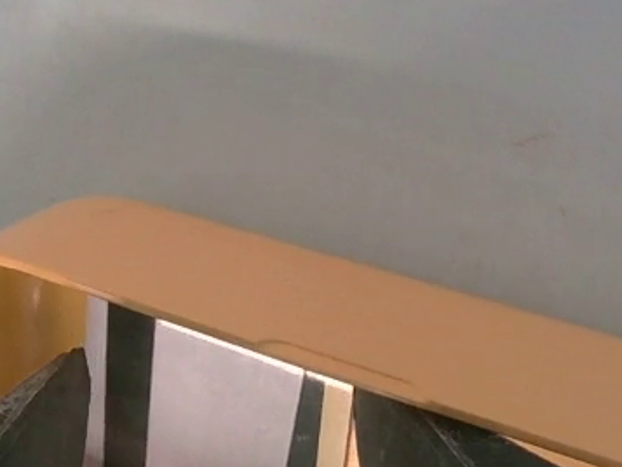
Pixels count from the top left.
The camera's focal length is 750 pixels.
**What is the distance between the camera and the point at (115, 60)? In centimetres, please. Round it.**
15 cm

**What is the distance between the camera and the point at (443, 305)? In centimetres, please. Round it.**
14 cm

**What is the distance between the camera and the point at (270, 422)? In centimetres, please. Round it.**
16 cm

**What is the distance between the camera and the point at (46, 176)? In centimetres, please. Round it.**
17 cm

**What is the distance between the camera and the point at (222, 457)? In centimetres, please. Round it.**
17 cm

